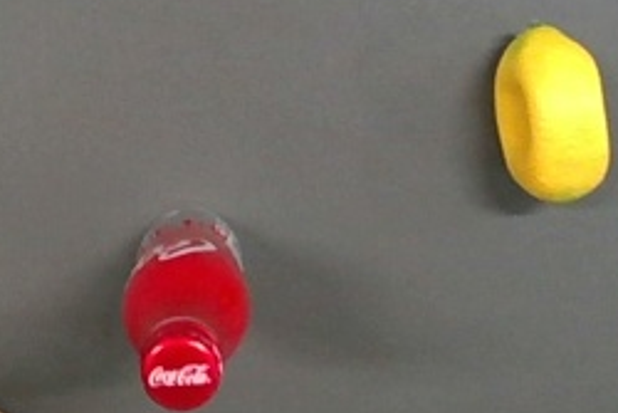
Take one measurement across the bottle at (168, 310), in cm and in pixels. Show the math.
Real size ~ 5.2 cm
Edges: (124, 310), (248, 310)
Size in pixels = 248 - 124 = 124 px
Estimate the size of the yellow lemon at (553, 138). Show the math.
Real size ~ 8.5 cm
Edges: (539, 25), (561, 201)
Size in pixels = sqrt((561 - 539)**2 + (201 - 25)**2) = 177 px
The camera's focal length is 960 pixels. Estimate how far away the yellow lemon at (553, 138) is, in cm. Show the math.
Depth = focal length * real size / size in pixels = 960 * 8.5 / 177 = 46.1 cm
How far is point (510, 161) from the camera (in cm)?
47.5
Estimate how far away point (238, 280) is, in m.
0.40
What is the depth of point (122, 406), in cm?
51.2
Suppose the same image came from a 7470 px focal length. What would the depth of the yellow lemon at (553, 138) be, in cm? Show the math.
Depth = focal length * real size / size in pixels = 7470 * 8.5 / 177 = 358.7 cm
